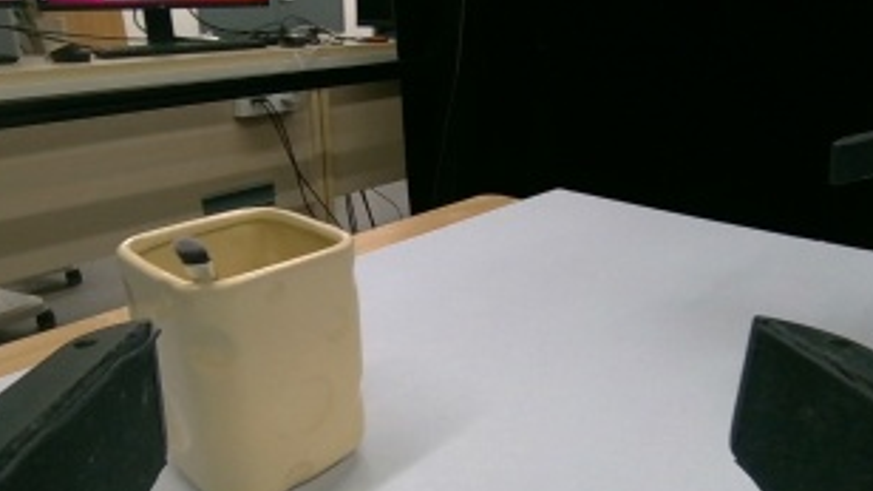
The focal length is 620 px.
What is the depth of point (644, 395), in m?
0.339
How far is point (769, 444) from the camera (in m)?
0.087
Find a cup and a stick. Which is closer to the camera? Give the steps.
Cup: pixel (253, 350), depth ~ 23.7 cm
Stick: pixel (194, 256), depth ~ 20.6 cm
Compare the depths: 20.6 < 23.7
Closer to the camera: stick
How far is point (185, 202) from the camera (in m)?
1.563
